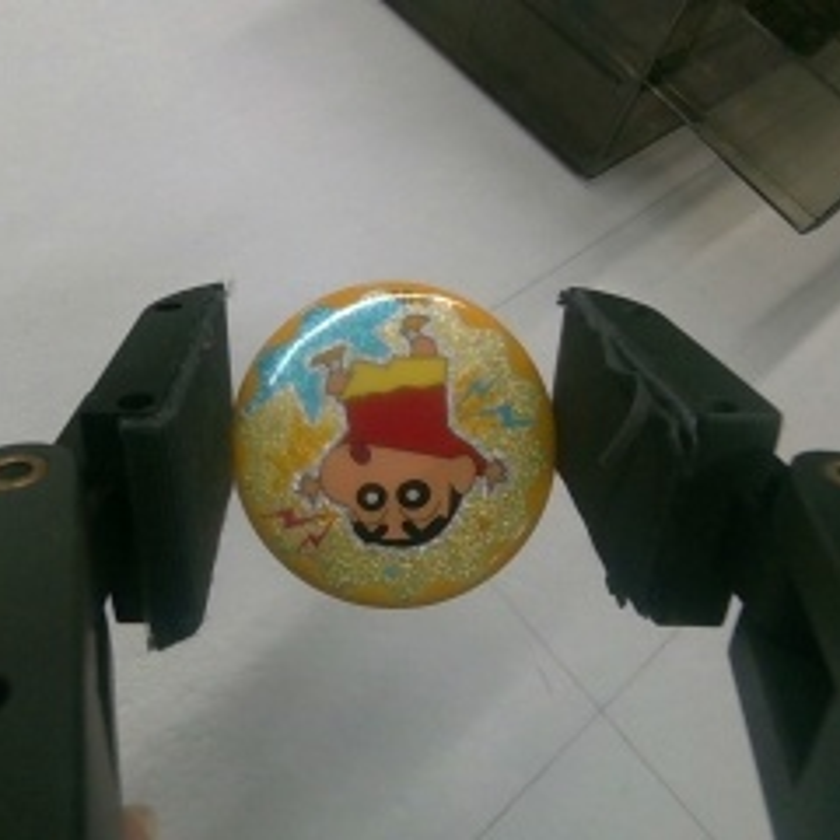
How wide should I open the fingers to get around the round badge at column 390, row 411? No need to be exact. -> 40 mm
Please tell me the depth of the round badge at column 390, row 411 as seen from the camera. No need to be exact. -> That's 92 mm.
